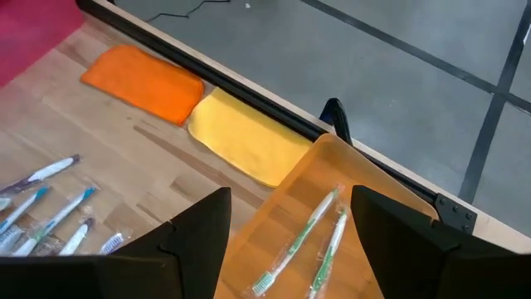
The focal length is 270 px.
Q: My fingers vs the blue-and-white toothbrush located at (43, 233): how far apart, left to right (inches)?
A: 12.5 in left
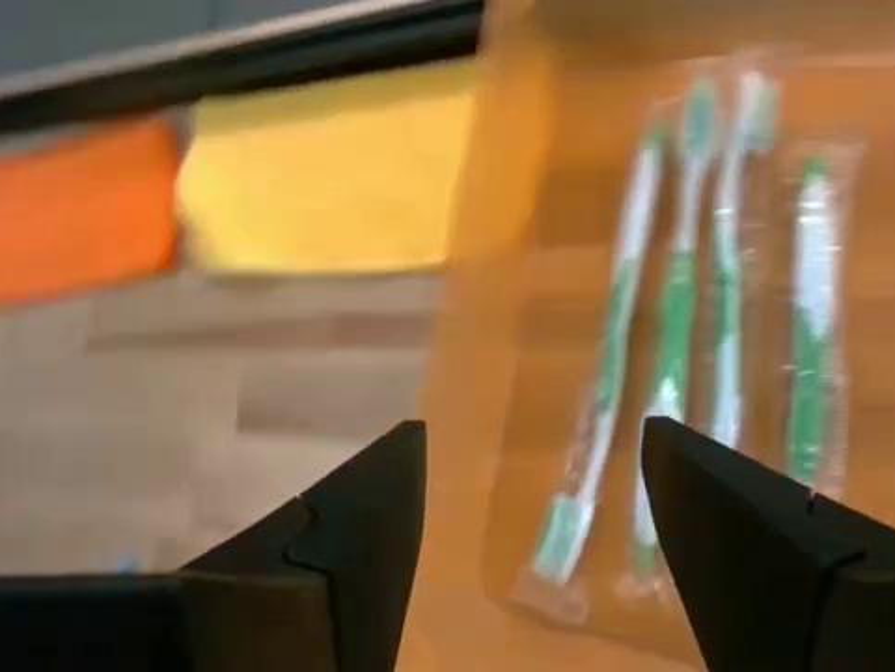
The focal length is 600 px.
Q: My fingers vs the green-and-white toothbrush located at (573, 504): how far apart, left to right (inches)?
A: 0.9 in right
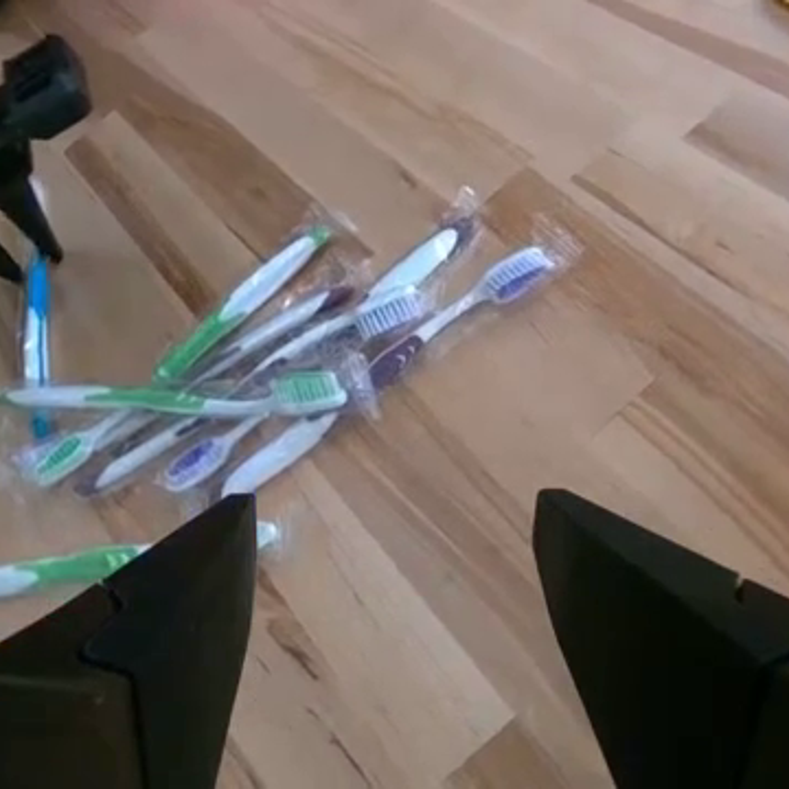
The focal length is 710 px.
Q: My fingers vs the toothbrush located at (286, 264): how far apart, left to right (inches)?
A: 1.5 in left
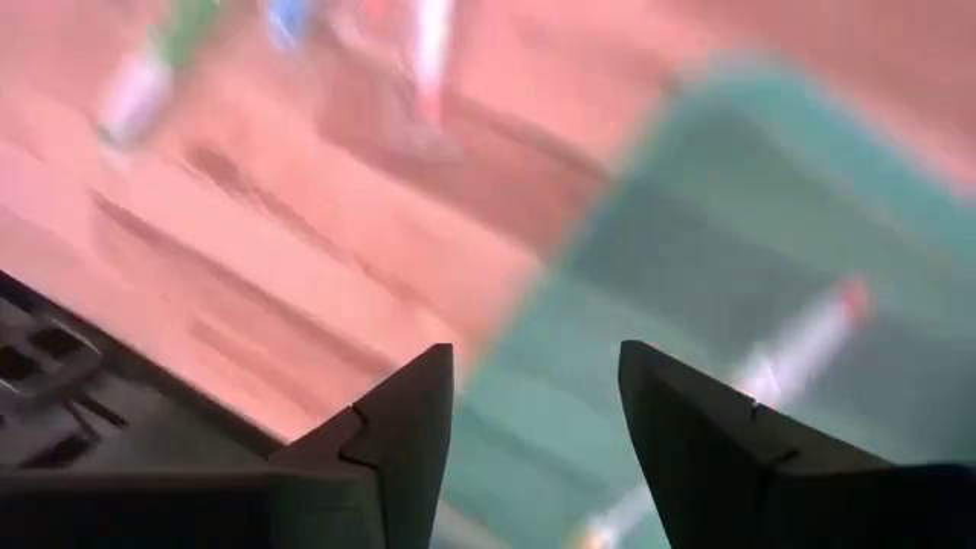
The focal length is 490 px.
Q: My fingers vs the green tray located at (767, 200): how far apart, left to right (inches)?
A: 3.3 in right
